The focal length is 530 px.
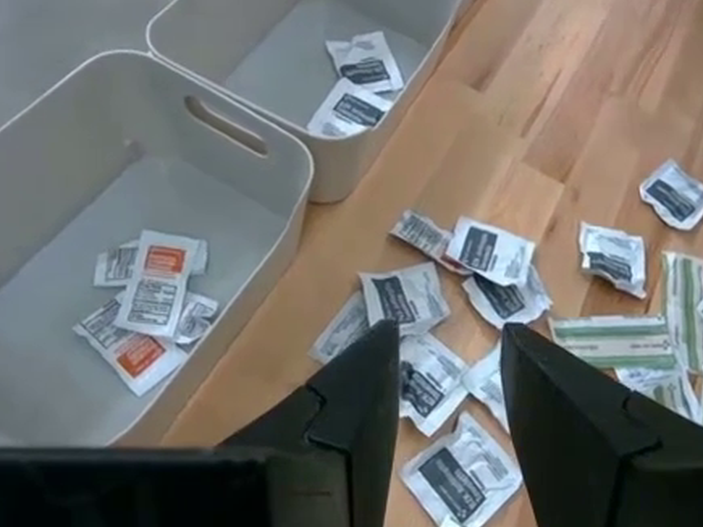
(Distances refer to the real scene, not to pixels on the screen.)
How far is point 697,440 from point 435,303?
0.890 ft

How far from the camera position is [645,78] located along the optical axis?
0.44 meters

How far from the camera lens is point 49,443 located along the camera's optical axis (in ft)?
0.92

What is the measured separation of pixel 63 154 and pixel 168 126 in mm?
60

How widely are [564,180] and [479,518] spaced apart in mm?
246

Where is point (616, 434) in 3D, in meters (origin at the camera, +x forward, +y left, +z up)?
(0.060, -0.032, -0.021)

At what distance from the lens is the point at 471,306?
0.33 metres

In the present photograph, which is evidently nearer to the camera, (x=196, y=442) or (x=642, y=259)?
(x=196, y=442)

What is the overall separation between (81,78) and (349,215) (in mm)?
168

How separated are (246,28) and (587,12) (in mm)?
316

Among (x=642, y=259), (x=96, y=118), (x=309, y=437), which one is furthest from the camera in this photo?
(x=642, y=259)

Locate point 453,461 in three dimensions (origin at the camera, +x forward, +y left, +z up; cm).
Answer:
(28.8, -5.7, -11.1)

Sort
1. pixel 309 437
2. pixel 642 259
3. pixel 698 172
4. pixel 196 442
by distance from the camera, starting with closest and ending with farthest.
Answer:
pixel 309 437 < pixel 196 442 < pixel 642 259 < pixel 698 172

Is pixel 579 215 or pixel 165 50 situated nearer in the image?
pixel 165 50

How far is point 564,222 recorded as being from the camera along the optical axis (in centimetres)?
36.5

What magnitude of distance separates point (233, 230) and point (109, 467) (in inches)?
12.31

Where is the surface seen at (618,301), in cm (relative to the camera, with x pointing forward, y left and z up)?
(34.0, -18.3, -2.6)

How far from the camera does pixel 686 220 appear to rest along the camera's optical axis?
371mm

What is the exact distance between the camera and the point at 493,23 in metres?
0.45

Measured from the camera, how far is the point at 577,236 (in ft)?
1.18

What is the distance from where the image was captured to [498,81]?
420 millimetres

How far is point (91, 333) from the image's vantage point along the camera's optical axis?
0.30 meters

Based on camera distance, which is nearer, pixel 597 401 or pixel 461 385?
pixel 597 401
